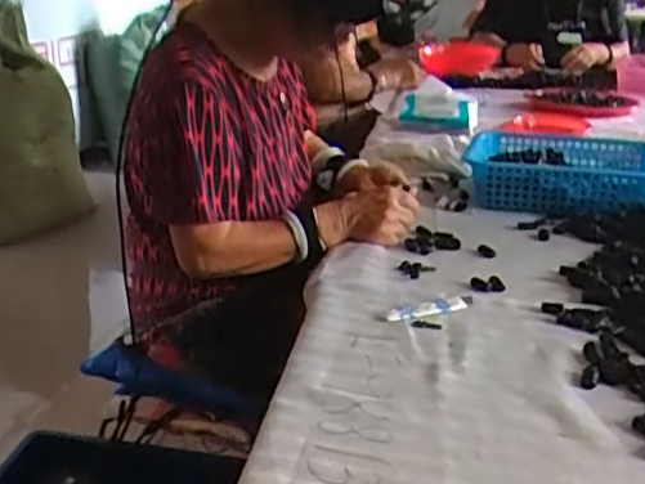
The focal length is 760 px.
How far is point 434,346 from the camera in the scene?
0.765m

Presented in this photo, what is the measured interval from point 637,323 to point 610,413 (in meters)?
0.168

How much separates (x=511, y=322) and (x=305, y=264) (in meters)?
0.330

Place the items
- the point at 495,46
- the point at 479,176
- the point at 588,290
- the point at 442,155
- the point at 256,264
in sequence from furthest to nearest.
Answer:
the point at 495,46 → the point at 442,155 → the point at 479,176 → the point at 256,264 → the point at 588,290

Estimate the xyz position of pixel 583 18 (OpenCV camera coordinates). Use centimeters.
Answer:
(84.2, -72.1, 250.2)

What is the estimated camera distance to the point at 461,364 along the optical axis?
2.396 ft

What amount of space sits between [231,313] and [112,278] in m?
1.540

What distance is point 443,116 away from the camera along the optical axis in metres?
1.661

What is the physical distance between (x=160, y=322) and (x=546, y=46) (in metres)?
1.944

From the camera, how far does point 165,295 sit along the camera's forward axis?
106.6cm

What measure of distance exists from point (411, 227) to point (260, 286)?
0.769 ft

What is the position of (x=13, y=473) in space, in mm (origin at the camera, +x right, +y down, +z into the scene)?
(-399, 299, 965)

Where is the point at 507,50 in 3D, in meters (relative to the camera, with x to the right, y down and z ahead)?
(0.604, -0.624, 2.516)

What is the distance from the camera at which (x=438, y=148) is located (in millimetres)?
1353

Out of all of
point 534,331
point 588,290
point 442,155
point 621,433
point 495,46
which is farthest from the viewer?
point 495,46

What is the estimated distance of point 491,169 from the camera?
45.44 inches

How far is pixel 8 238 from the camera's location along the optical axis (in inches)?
93.36

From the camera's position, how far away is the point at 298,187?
1.139 m

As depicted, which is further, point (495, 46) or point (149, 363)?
point (495, 46)

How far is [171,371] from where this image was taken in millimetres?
1113

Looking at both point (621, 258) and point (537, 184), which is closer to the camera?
point (621, 258)

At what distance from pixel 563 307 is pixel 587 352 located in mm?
94
